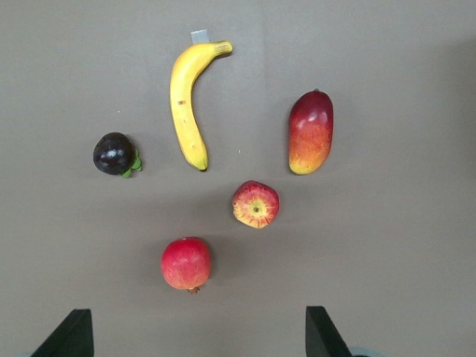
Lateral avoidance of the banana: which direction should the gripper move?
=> Right.
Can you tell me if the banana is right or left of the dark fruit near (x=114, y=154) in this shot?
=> Right.
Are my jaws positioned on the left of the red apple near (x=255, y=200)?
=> Yes.
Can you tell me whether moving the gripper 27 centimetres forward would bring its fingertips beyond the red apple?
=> No.
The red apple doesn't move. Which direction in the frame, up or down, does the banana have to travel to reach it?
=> Down.
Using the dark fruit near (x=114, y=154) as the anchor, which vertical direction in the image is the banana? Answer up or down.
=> Up.
